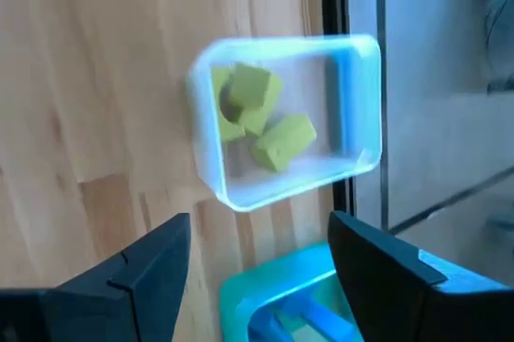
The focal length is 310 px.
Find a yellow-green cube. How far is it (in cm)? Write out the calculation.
Position in the image: (287, 138)
Endpoints: (260, 165), (307, 117)
Span in pixels = sqrt((307 - 260)**2 + (165 - 117)**2) = 67 px
Real span ~ 6.9 cm
Depth = focal length * real span / span in pixels = 310 * 6.9 / 67 = 31.9 cm
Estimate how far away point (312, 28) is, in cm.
33.9
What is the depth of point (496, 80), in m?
2.111
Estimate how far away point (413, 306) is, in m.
0.063
